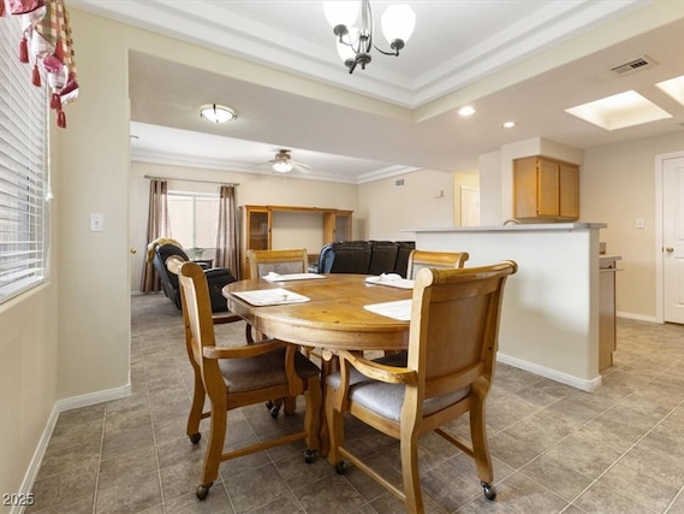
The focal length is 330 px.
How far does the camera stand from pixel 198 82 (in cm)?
259

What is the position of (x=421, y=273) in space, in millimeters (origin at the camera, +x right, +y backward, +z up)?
(225, -924, -47)

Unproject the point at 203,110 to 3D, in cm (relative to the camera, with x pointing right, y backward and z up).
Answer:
(-129, -313, 138)

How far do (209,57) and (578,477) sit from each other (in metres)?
3.26

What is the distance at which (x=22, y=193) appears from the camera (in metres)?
1.37

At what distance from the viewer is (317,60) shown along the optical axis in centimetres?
277

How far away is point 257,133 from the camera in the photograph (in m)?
3.85

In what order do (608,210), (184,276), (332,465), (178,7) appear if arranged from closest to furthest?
(184,276) → (332,465) → (178,7) → (608,210)

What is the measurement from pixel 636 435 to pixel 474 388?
1166 mm

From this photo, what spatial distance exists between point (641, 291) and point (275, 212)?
6.16 metres

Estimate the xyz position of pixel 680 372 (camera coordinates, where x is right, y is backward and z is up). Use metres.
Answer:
(2.54, -2.40, -0.86)

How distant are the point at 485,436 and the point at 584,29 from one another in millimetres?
2585

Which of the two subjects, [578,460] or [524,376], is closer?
[578,460]

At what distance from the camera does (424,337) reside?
964mm

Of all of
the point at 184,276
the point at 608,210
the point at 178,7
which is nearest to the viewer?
the point at 184,276

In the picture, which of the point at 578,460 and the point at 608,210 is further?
the point at 608,210

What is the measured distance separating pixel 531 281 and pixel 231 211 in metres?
5.57

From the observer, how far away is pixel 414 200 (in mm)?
6768

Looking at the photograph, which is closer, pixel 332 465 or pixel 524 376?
pixel 332 465

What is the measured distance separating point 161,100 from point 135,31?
84 cm

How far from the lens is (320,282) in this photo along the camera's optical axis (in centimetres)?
209

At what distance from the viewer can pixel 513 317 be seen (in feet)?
8.39

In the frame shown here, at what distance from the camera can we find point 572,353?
7.21ft
